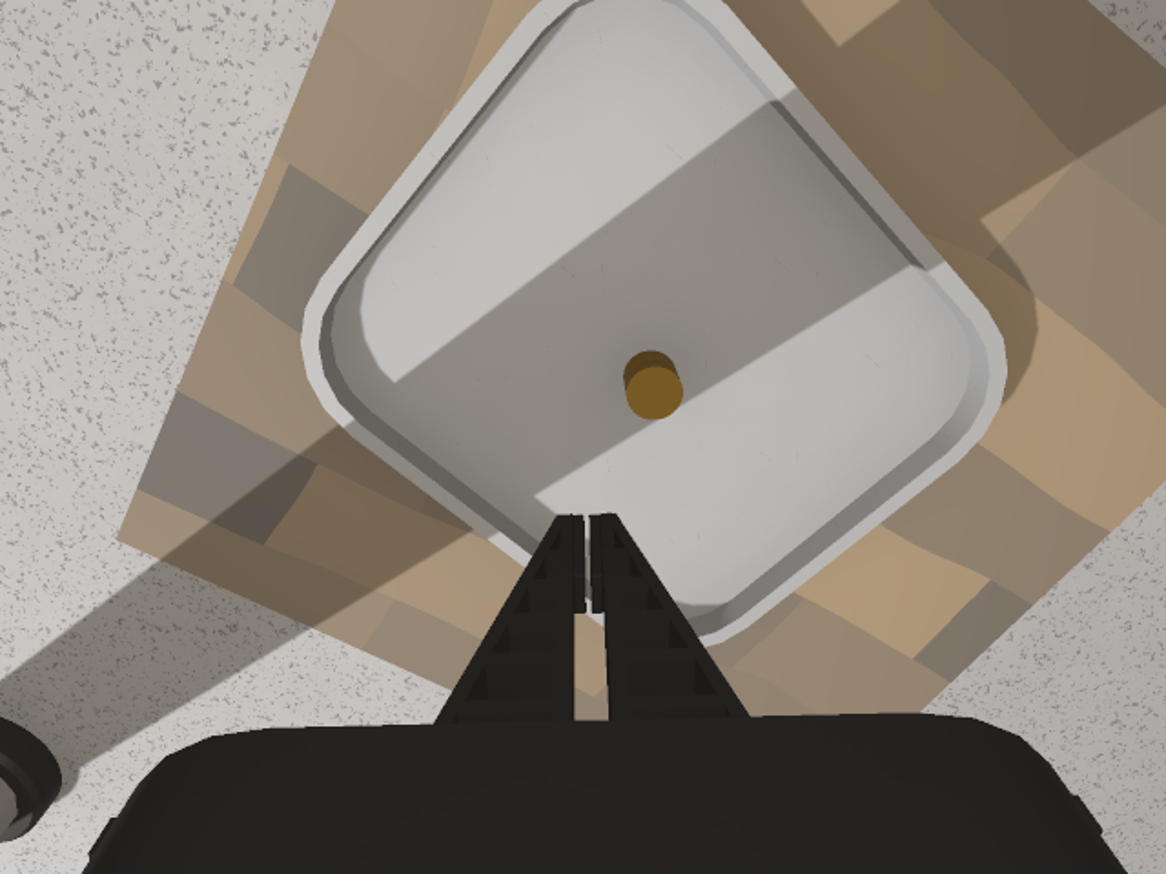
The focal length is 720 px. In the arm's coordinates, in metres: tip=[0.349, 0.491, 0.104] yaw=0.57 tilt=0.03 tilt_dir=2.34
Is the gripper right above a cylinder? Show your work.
Cylinder: pixel (653, 385)
Going straight down, the gripper lands at: (584, 329)
Error right in the image ≈ 0.028 m
Error up in the image ≈ -0.019 m
Image right, in the arm's axes = (cos(yaw), sin(yaw)) = (cos(0.57), sin(0.57)) = (0.842, 0.540)
Image up, in the arm's axes = (-sin(yaw), cos(yaw)) = (-0.540, 0.842)
Move = error right * image right + error up * image up = 0.028 * (0.842, 0.540) + (-0.019) * (-0.540, 0.842) = (0.034, -0.001) m
New position = tip + move = (0.349, 0.491) + (0.034, -0.001) = (0.383, 0.490) m
Distance to move = sqrt(0.034^2 + (-0.001)^2) = 0.034 m
Lined up (within 0.02 m)? 0.034 >= 0.02, so no
